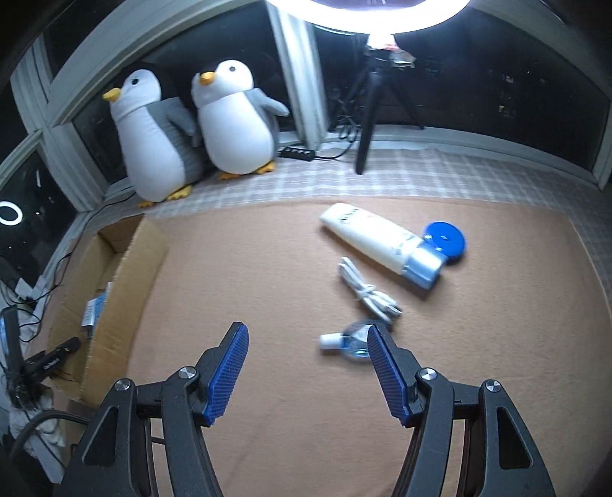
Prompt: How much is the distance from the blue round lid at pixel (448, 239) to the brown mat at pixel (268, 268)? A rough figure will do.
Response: 201 mm

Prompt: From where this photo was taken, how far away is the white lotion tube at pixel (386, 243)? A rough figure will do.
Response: 217 mm

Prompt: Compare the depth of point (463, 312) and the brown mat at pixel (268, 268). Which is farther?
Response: the brown mat at pixel (268, 268)

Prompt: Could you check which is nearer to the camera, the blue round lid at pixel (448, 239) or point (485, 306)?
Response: point (485, 306)

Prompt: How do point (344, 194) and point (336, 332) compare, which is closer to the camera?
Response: point (336, 332)

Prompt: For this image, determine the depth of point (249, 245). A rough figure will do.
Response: 284 mm

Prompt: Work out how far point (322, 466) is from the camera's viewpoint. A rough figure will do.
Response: 136 mm

